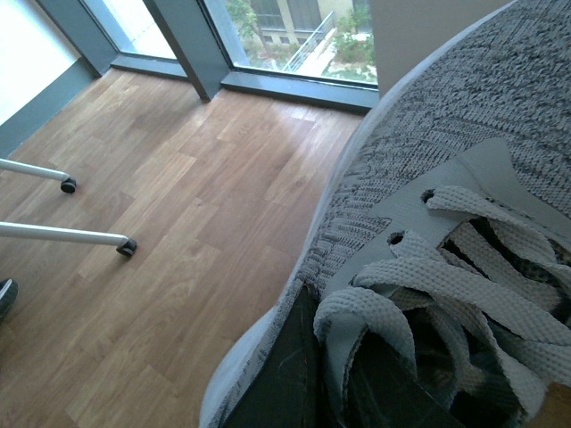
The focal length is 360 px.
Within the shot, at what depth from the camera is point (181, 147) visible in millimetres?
1245

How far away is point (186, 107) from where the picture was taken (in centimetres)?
138.9

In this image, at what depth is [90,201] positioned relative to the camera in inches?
48.29

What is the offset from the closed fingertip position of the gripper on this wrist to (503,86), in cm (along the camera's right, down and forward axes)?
(5.5, -6.0, 0.1)

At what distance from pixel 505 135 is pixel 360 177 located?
0.040 metres

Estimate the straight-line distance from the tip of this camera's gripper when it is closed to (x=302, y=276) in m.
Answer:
0.008

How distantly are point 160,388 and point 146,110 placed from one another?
3.703ft

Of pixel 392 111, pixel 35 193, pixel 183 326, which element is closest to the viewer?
pixel 392 111

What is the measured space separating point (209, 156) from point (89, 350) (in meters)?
0.652

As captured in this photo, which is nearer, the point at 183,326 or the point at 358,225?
the point at 358,225

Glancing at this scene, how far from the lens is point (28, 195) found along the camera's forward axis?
137.0 cm

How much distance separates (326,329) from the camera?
7.3cm

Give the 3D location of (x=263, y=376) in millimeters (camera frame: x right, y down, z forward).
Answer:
(-4, 28, 64)

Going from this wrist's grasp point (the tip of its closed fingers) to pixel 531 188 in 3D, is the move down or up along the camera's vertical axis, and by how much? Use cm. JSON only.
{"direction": "up", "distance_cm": 2.9}

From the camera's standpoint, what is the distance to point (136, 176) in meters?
1.231

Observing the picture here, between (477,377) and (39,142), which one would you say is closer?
(477,377)

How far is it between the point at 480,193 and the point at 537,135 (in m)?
0.022

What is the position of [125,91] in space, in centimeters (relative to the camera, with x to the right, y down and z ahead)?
(-74.3, -59.4, 164.4)

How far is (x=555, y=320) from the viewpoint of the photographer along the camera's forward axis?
76mm

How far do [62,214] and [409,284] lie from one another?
1409 mm

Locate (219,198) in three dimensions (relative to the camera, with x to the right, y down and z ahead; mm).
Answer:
(-193, -61, 1042)

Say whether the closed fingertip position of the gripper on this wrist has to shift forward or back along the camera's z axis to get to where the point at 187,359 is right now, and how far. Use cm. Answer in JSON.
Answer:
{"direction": "forward", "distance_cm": 68.4}

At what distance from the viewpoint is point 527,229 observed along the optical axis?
0.275 feet

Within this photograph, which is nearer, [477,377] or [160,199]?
[477,377]

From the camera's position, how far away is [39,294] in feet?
3.424

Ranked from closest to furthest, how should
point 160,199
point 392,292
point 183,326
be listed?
point 392,292
point 183,326
point 160,199

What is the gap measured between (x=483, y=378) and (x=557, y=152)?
58 millimetres
